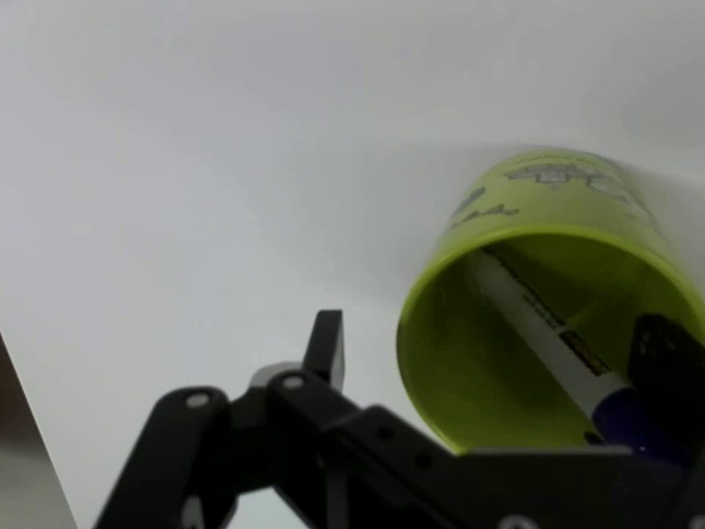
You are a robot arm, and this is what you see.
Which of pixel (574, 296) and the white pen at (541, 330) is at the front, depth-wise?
The white pen at (541, 330)

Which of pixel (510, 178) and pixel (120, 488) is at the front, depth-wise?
Pixel (120, 488)

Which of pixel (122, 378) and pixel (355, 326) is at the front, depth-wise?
Pixel (355, 326)

